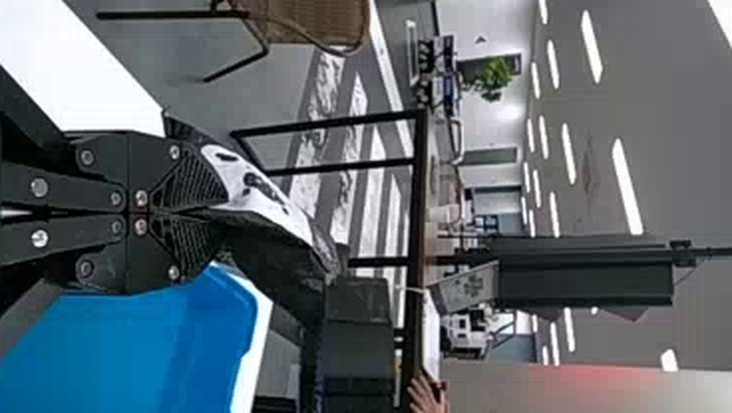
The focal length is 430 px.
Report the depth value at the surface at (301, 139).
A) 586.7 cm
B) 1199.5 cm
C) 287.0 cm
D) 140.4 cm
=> C) 287.0 cm
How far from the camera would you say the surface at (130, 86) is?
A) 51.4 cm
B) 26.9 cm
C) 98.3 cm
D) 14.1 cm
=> A) 51.4 cm
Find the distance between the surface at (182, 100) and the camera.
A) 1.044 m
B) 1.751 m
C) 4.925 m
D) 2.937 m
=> B) 1.751 m
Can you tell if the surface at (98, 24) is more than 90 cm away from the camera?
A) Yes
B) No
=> A) Yes
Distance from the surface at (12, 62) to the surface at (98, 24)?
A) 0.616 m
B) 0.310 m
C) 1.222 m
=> C) 1.222 m
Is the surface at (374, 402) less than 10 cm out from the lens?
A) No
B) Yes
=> A) No
